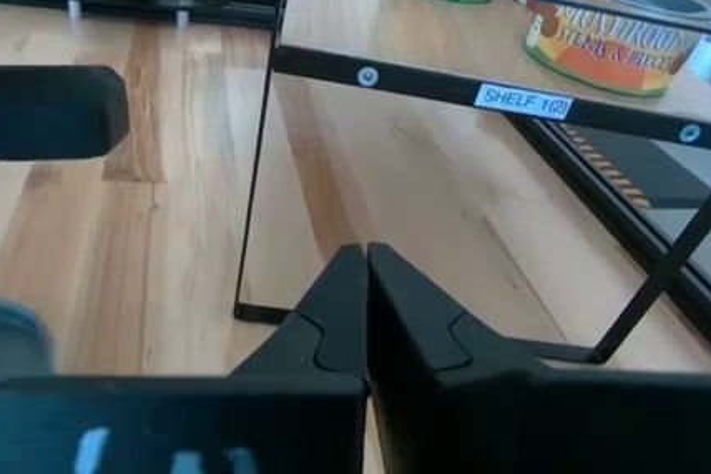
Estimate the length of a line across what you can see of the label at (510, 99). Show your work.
True size ≈ 3.5 cm
Opposite edges: (478, 94), (569, 109)
Size in pixels = sqrt((569 - 478)^2 + (109 - 94)^2) = 92 px
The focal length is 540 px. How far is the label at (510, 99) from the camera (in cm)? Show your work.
Depth = focal length * true size / size in pixels = 540 * 3.5 / 92 = 20.5 cm
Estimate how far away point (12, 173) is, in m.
0.34
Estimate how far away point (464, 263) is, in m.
0.34
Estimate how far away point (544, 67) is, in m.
0.22
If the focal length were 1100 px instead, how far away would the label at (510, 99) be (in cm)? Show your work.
Depth = focal length * true size / size in pixels = 1100 * 3.5 / 92 = 41.8 cm
